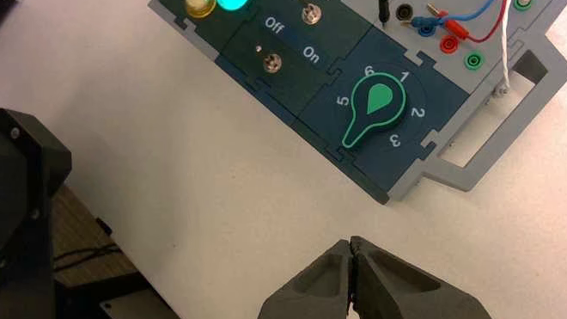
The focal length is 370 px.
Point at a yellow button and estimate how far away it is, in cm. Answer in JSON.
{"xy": [201, 8], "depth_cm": 33.3}
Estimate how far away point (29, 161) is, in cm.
33.8
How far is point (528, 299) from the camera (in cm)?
34.0
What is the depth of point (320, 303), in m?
0.083
